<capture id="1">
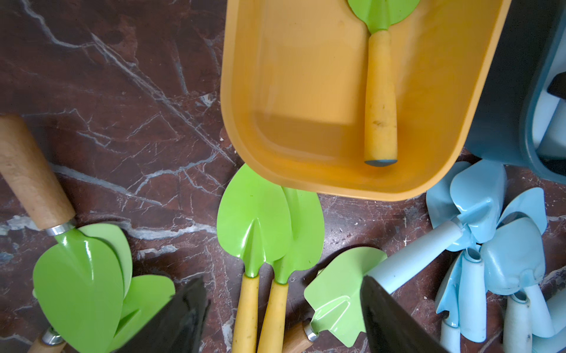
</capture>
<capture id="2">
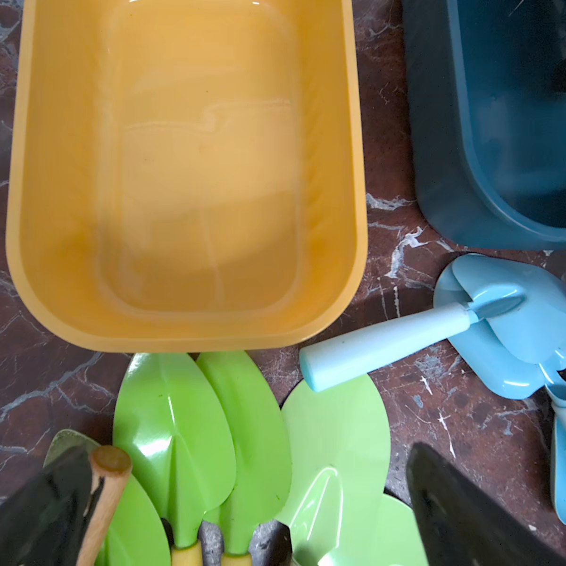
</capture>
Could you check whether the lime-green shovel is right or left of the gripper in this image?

left

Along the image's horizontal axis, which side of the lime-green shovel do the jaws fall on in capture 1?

left

